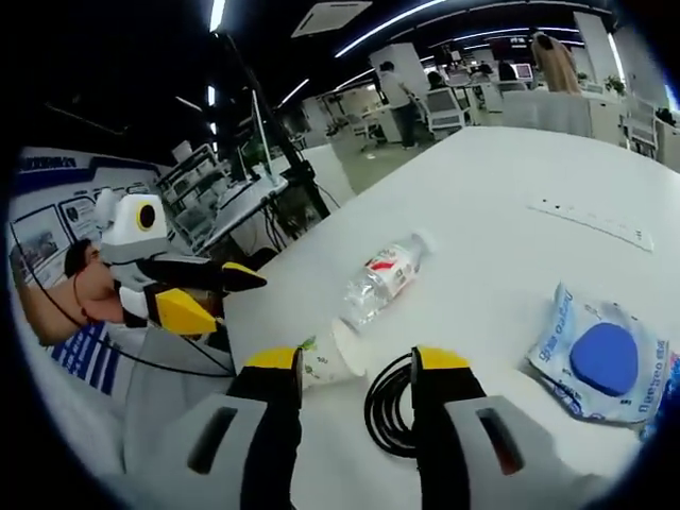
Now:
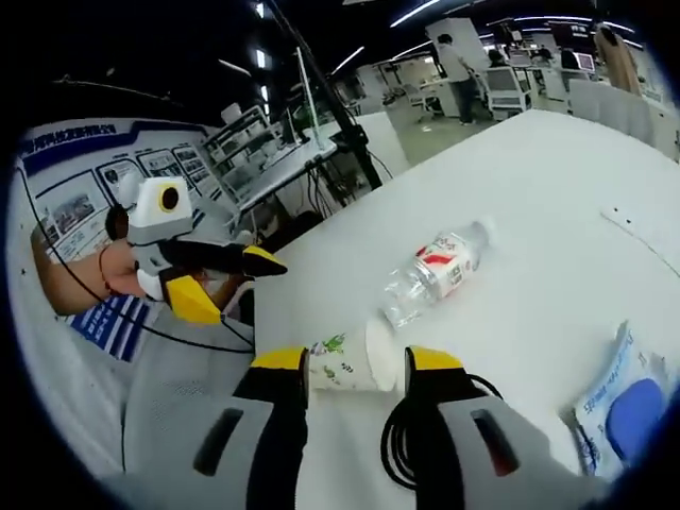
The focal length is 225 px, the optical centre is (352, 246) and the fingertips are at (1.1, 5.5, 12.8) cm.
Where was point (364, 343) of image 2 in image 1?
[334, 338]
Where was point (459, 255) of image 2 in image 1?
[399, 260]
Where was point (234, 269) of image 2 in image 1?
[212, 286]
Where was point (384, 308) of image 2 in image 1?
[343, 314]
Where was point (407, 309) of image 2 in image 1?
[364, 311]
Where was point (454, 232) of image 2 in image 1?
[396, 243]
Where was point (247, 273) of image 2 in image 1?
[226, 289]
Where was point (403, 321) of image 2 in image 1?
[362, 320]
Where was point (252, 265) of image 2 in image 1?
[231, 280]
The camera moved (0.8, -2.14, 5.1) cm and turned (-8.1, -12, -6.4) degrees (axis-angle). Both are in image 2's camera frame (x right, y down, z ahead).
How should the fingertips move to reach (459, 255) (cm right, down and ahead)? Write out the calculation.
Same point in image 1: (399, 260)
Lens distortion: small
Corrected for the turn = (399, 260) rotated by (8.1, 12, 6.4) degrees = (451, 236)
Disparity in y = 236 - 255 = -19 px
Pixels from centre = 236 - 246 = -10 px
Depth = (focal length × move down - pixels from centre × move ahead) / disparity = (225 × (-2.14) - (-10) × 5.1) / (-19) = (-481.5 - (-51)) / (-19) = -430.5 / (-19) = 22.7 cm
Right of the camera ≈ 11.8 cm
Down from the camera ≈ 1.0 cm
From the fingertips = (right, down, depth) - fingertips = (11.8, 1.0, 22.7) - (1.1, 5.5, 12.8) = (10.7, -4.5, 9.9) cm
Would the fingertips close on that exact spot? no
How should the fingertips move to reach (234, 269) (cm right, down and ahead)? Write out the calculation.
Same point in image 1: (212, 286)
Lens distortion: too large to triangulate
Depth ≈ 20.4 cm
Right of the camera ≈ -11.9 cm
Down from the camera ≈ 2.3 cm
From the fingertips = (right, down, depth) - fingertips = (-11.9, 2.3, 20.4) - (1.1, 5.5, 12.8) = (-13.0, -3.2, 7.6) cm
Would the fingertips close on that exact spot? no
